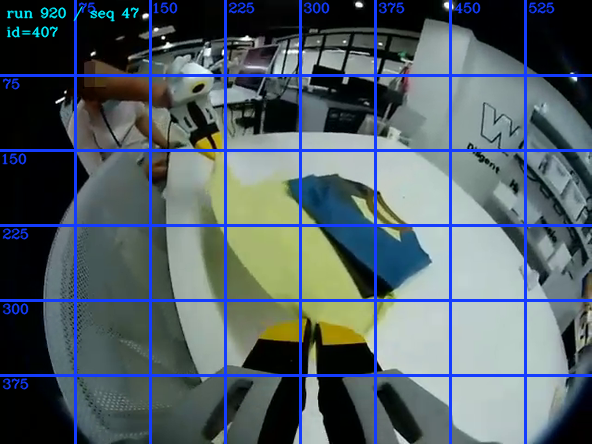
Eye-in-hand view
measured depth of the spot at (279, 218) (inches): 14.2
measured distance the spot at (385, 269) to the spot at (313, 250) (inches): 5.0
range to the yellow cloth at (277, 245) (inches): 12.5
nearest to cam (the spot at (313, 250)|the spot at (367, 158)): spot at (313, 250)
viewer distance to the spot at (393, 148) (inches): 34.5
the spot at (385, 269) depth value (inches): 12.2
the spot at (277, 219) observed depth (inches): 14.1
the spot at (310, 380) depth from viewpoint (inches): 7.3
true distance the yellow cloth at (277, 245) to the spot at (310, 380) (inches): 8.3
